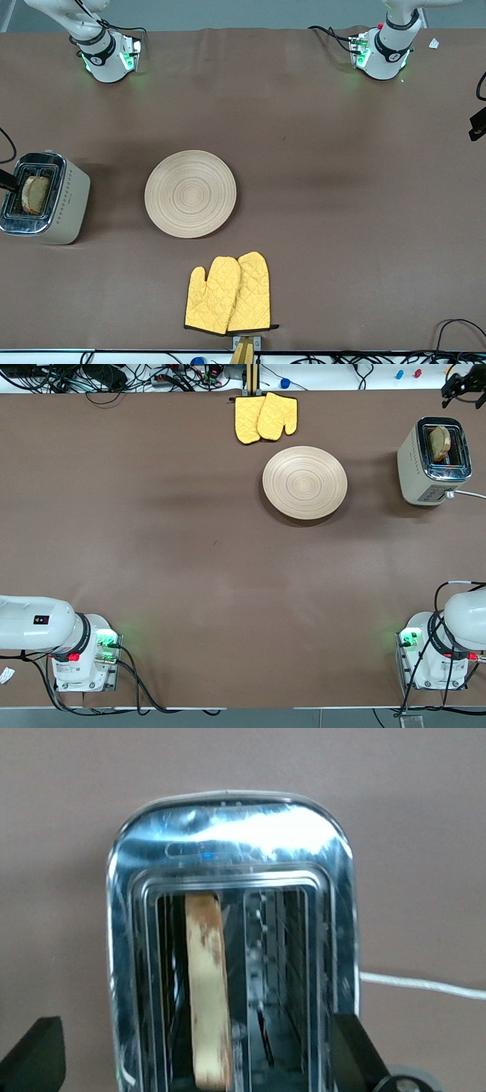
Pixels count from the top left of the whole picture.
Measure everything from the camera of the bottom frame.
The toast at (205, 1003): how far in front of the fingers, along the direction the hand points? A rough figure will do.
11 cm
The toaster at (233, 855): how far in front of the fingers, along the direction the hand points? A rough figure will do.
11 cm
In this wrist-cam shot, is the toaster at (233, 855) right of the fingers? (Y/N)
Y
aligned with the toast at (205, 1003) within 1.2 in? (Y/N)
N
